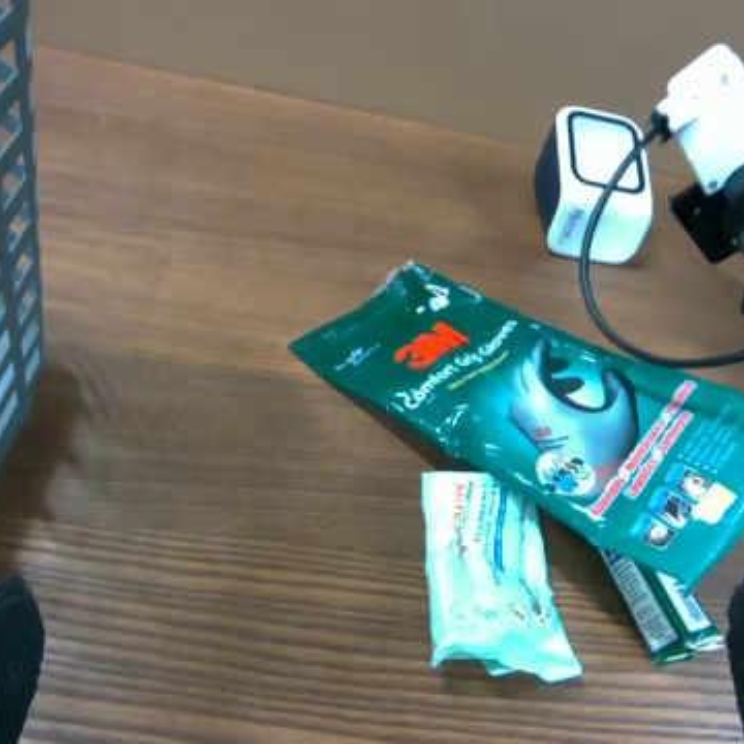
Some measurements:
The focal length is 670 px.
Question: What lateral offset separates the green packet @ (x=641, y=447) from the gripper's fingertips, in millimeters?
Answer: 140 to the right

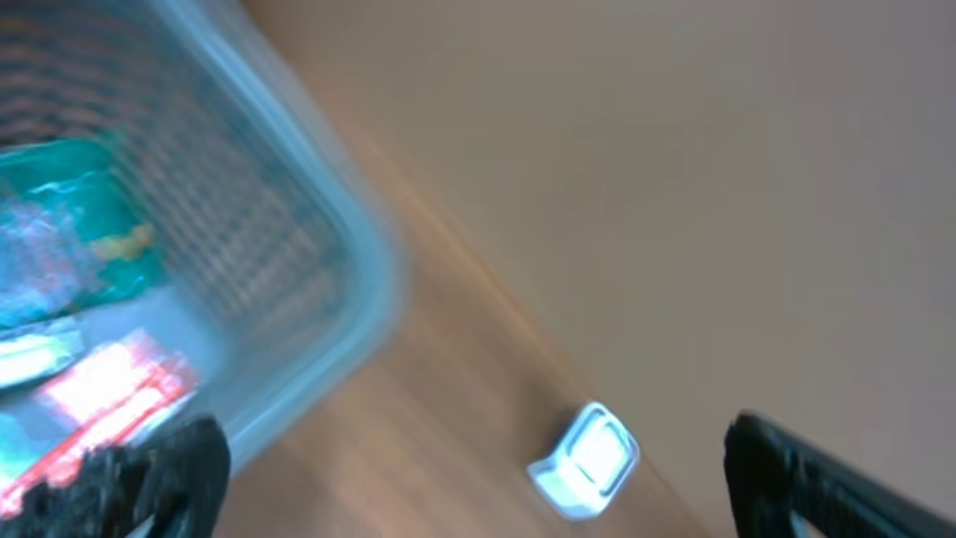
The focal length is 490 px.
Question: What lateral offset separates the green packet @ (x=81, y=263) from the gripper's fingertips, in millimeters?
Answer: 329 to the left

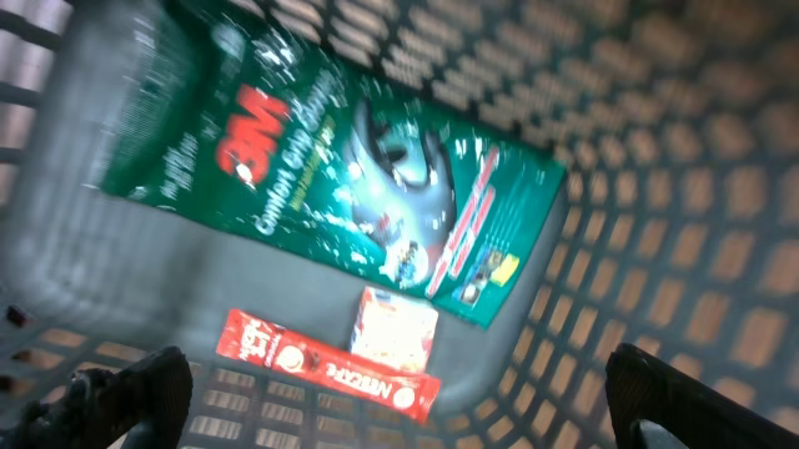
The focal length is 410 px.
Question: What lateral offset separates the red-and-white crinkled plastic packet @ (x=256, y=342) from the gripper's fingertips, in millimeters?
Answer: 102 to the left

